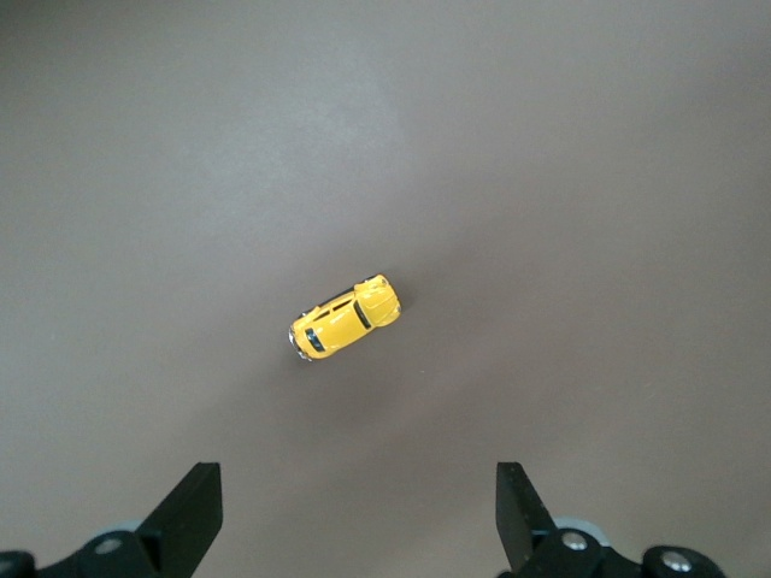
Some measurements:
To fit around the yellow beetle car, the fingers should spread 5cm.
